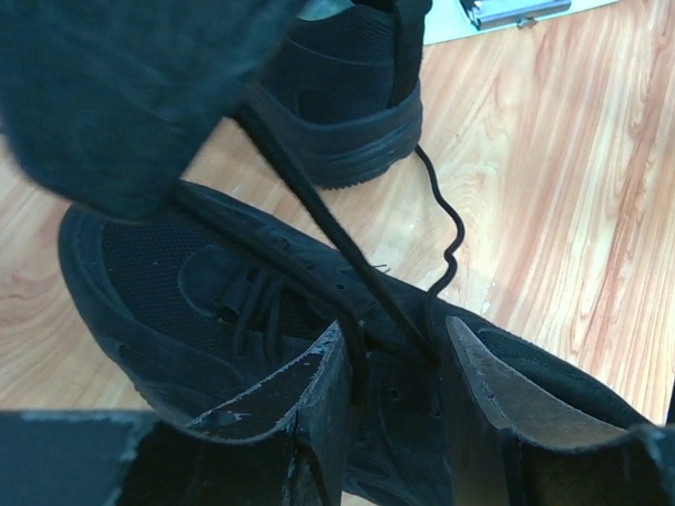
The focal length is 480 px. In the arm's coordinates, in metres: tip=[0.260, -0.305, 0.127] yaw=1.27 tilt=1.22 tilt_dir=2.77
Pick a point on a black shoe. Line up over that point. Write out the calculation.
Black shoe: pixel (197, 320)
Where the gripper would land: (388, 336)
Gap right in the picture ≈ -0.067 m
Gap up in the picture ≈ 0.007 m
Picture right, in the arm's axes = (cos(yaw), sin(yaw)) = (cos(1.27), sin(1.27)) = (0.296, 0.955)
Picture up, in the arm's axes = (-sin(yaw), cos(yaw)) = (-0.955, 0.296)
Move = gap right · picture right + gap up · picture up = -0.067 · (0.296, 0.955) + 0.007 · (-0.955, 0.296) = (-0.027, -0.062) m
Target = tip + move = (0.260, -0.305) + (-0.027, -0.062) = (0.233, -0.367) m
Length of the move = √((-0.027)² + (-0.062)²) = 0.068 m
Lined up before the move (within 0.02 m)? 0.068 ≥ 0.02, so no
